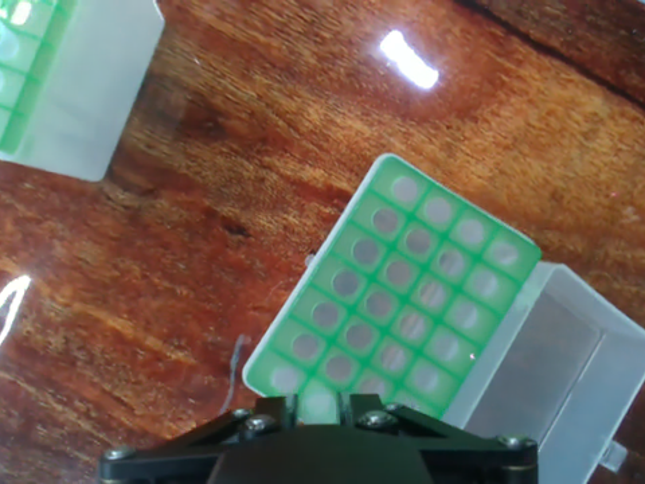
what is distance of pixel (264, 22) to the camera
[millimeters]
Close to 408 millimeters.
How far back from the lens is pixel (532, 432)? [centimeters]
40.6 centimeters or so.
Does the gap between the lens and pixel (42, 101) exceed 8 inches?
yes
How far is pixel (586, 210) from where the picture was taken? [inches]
16.2 inches from the camera.
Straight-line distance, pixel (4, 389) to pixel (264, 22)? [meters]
I'd say 0.294 meters.
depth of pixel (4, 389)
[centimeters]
39.7 centimeters, roughly.
